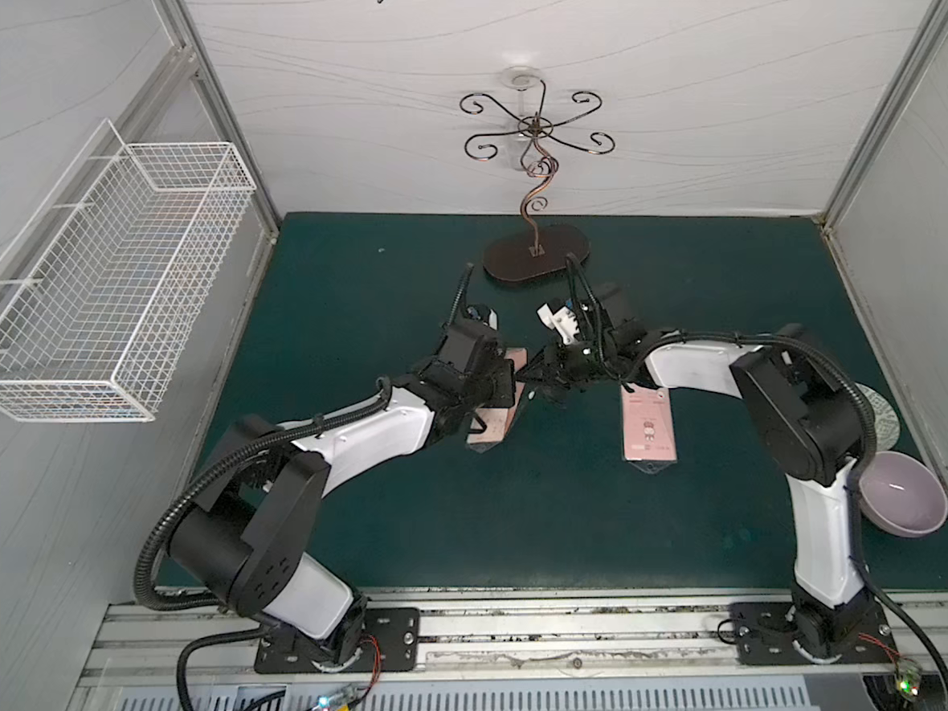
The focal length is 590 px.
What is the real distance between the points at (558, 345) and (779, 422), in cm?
38.2
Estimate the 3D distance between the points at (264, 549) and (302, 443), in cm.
8.3
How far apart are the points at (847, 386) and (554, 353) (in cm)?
43.4
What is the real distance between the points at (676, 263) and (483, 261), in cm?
38.7
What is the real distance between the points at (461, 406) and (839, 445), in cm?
39.5
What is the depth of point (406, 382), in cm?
67.4
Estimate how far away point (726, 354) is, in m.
0.620
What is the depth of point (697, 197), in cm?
123.3
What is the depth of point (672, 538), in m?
0.835
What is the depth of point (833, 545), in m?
0.606
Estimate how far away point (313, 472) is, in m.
0.457
